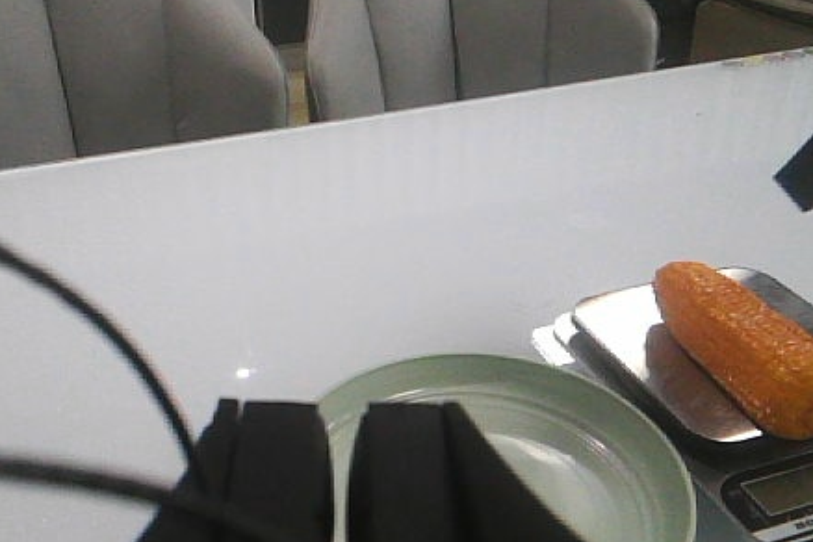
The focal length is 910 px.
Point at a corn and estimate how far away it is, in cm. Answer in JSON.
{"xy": [782, 375], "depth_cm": 43.1}
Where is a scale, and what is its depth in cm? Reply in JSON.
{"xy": [804, 500], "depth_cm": 42.6}
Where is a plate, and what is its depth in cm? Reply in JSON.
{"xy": [585, 450], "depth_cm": 48.2}
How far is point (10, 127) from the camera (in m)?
1.104
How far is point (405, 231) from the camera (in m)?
0.739
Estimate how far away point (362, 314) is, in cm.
63.1
